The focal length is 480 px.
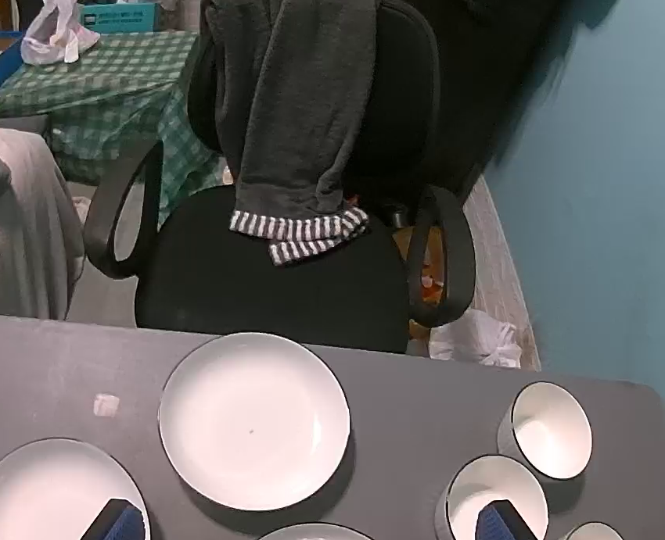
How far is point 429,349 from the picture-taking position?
974mm

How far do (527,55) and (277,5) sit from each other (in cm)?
58.3

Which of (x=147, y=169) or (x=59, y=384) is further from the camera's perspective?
(x=147, y=169)

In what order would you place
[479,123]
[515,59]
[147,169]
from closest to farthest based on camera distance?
[147,169] < [515,59] < [479,123]

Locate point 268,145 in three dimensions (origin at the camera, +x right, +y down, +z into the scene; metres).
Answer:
(-0.112, -0.230, 0.851)

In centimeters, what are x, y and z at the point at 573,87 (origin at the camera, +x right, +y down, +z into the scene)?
(48.6, -39.8, 84.6)

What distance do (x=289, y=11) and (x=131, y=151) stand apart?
0.344m

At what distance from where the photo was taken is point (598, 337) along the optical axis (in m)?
0.737

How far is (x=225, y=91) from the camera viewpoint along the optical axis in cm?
77.2

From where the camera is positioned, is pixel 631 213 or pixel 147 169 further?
pixel 147 169

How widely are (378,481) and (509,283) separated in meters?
0.751

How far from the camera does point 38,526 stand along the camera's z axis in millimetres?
309

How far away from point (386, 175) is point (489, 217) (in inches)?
16.26

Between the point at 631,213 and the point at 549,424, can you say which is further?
the point at 631,213

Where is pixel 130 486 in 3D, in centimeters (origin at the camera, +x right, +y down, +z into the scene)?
(-16.5, 17.0, 33.4)

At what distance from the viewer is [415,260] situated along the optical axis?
2.857ft

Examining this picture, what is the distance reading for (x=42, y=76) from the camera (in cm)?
124.7

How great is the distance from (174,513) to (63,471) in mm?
106

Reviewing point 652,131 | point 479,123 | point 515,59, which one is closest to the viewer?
point 652,131

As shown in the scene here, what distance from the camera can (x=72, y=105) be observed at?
1259 millimetres

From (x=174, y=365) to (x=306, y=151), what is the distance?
0.531 metres

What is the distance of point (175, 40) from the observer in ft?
4.884

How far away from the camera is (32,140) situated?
0.994 metres
